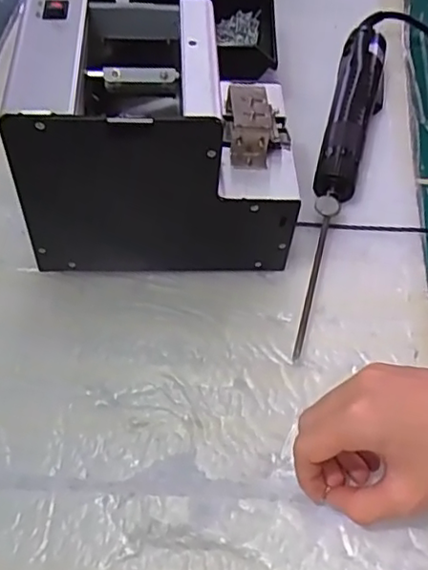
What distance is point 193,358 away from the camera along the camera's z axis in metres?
0.42

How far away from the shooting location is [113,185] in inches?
15.29

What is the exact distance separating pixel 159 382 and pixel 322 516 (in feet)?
0.43

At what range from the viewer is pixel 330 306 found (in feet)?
1.46

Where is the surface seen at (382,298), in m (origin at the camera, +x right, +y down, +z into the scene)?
(0.124, 0.010, 0.454)

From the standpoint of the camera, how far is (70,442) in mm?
380

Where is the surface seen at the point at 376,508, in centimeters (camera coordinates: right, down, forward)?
(8.6, 11.8, 32.2)

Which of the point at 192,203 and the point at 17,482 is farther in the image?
the point at 192,203

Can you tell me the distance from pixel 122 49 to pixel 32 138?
0.13 m

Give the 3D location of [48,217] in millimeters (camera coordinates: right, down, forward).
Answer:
(-108, -44, 405)

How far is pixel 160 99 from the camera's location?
0.44 metres

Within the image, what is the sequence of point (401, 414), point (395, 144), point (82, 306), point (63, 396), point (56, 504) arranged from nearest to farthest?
point (401, 414), point (56, 504), point (63, 396), point (82, 306), point (395, 144)

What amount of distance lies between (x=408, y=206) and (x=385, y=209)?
2.1 cm

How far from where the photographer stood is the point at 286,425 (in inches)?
15.34

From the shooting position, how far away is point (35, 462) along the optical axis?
37.2cm

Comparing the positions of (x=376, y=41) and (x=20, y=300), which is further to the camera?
(x=376, y=41)

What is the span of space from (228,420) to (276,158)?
0.18 m

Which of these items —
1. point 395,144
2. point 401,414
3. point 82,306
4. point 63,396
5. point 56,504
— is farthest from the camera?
point 395,144

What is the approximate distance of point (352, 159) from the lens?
490 millimetres

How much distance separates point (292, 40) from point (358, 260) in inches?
10.66

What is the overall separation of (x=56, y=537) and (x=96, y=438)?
0.200 ft

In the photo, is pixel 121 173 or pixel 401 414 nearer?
pixel 401 414

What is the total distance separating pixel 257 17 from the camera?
0.60 meters
